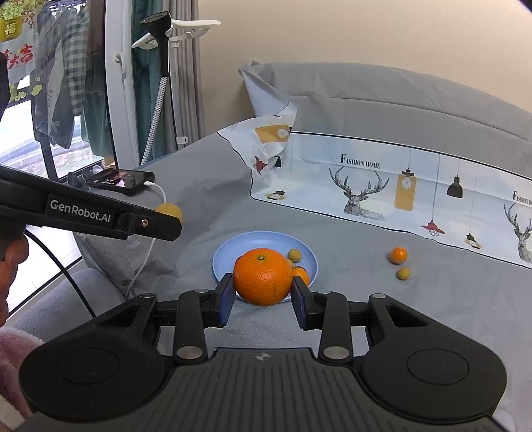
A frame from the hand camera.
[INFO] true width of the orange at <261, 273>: 3 cm
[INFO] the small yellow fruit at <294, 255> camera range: 49 cm
